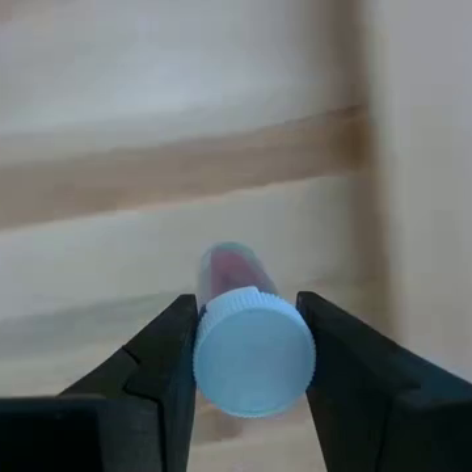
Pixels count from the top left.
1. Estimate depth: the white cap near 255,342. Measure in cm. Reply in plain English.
Somewhere near 8.6 cm.
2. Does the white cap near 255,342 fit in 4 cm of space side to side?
Yep.
